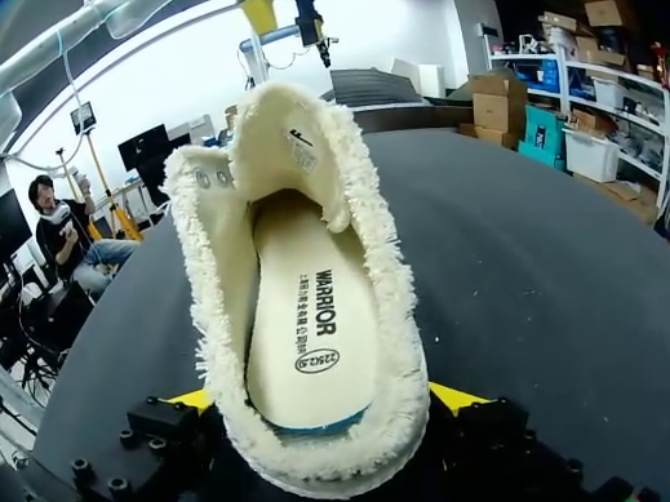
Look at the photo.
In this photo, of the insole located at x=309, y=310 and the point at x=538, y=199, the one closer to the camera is the insole located at x=309, y=310.
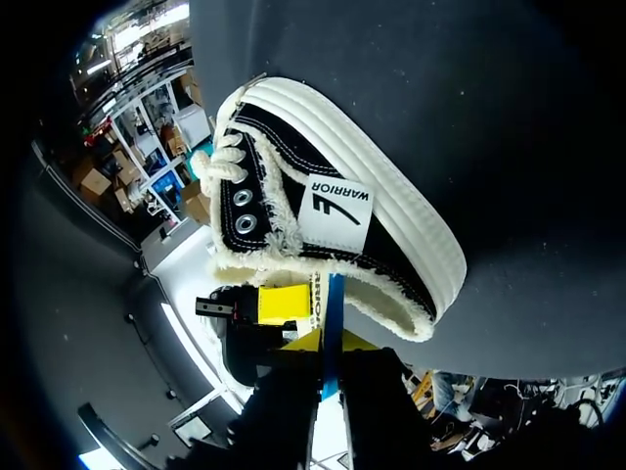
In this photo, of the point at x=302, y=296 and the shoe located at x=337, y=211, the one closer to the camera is the shoe located at x=337, y=211.
